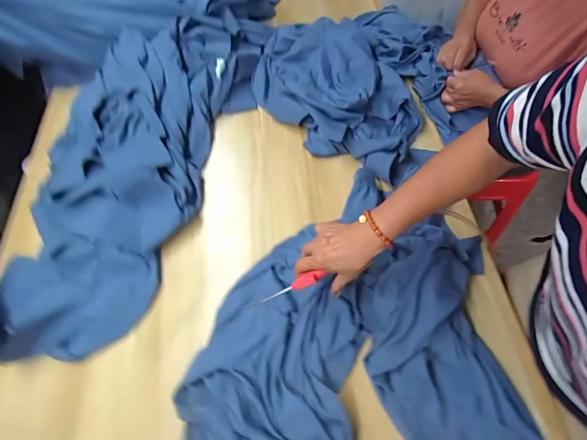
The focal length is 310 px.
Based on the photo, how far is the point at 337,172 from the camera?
28.28 inches

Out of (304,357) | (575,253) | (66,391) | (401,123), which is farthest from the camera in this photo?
(401,123)

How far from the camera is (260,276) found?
1.973ft

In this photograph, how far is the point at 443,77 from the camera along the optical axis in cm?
71.8

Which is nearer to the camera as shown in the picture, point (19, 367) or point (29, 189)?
point (19, 367)

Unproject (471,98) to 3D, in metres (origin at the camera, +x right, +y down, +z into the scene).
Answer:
(0.386, -0.261, 0.661)

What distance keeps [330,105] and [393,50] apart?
0.243m

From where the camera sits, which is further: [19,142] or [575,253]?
[19,142]

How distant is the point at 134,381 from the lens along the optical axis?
0.590 metres

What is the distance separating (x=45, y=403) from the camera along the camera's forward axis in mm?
558

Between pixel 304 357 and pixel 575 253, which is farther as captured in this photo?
pixel 304 357

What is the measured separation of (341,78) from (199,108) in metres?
0.349

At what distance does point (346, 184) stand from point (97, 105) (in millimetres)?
570

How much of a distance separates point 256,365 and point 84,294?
14.41 inches

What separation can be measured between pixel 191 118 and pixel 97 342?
0.518 metres

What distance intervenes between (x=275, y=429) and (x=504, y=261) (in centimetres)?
116.0

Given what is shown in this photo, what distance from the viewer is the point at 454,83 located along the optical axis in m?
0.683

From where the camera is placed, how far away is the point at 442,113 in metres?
0.712

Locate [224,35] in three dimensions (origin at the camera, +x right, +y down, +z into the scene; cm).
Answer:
(-17.2, -47.1, 84.2)

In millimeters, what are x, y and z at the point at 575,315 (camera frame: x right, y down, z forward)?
(254, 86, 261)

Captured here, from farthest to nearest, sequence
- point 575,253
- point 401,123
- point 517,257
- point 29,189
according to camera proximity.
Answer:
point 517,257 > point 29,189 > point 401,123 > point 575,253

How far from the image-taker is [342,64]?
2.495ft

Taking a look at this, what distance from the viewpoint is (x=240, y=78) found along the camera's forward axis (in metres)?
0.820
